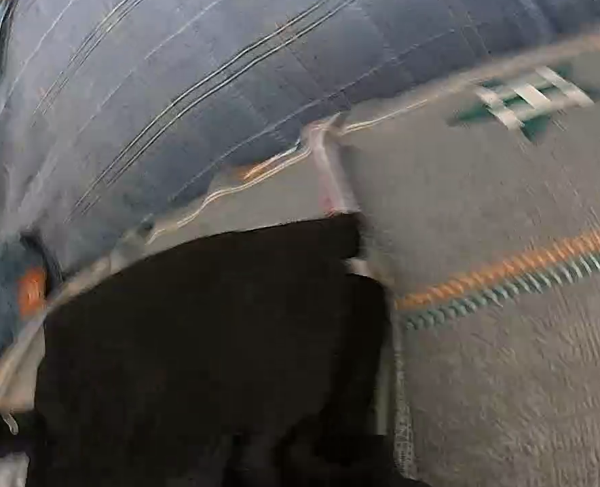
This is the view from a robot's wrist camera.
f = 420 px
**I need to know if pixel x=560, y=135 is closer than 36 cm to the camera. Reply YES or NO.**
YES

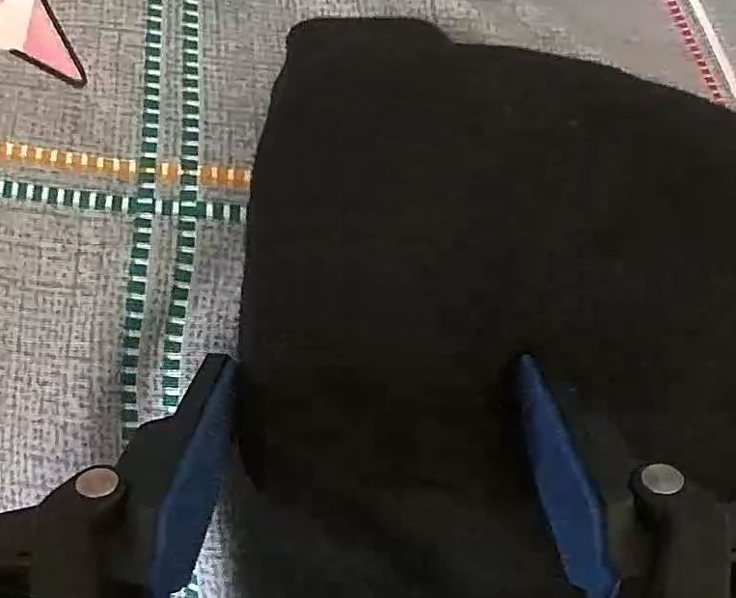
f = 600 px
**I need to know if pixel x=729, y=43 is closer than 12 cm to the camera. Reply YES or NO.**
NO

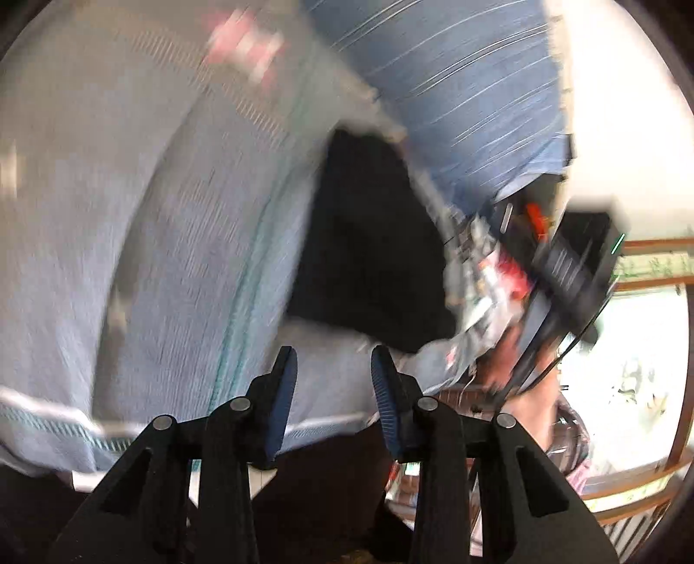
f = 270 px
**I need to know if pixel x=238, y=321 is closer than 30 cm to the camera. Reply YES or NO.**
YES

